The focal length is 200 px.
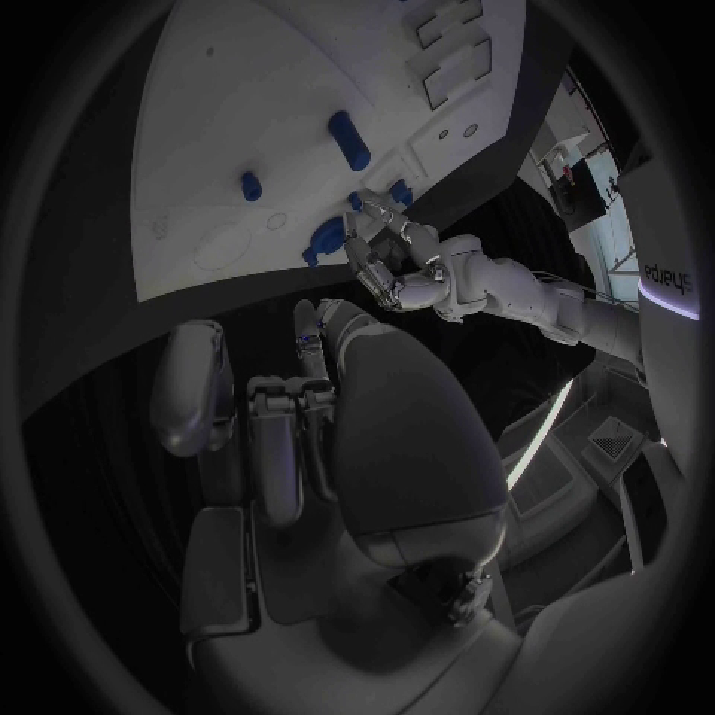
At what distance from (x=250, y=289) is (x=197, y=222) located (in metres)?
0.174

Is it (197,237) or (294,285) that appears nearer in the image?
(197,237)

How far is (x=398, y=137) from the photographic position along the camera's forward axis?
0.159 meters

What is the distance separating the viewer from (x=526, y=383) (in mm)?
1011

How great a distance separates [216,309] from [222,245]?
0.450 feet

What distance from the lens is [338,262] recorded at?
415 mm

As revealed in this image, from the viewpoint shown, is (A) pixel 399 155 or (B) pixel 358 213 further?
(B) pixel 358 213

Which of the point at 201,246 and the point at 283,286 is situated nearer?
the point at 201,246

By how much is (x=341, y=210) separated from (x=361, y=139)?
14.0 centimetres

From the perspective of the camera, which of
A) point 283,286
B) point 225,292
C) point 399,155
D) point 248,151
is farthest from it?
point 283,286

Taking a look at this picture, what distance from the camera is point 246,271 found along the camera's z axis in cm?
23.7

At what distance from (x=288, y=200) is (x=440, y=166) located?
241 millimetres

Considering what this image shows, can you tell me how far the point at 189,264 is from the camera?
0.153m

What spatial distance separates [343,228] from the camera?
254 millimetres

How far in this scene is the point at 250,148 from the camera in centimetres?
9.0

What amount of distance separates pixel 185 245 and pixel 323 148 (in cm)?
13.5

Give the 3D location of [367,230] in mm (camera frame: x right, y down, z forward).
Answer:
(27, -186, 339)

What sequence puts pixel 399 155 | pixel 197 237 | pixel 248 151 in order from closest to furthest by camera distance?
pixel 248 151 → pixel 197 237 → pixel 399 155

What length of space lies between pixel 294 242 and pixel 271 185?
0.120 meters

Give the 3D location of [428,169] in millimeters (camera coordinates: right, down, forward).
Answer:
(112, -221, 234)

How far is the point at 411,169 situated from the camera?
0.219 metres

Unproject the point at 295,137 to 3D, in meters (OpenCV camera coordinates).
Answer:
(-0.038, -0.119, 0.102)

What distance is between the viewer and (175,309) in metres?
0.190
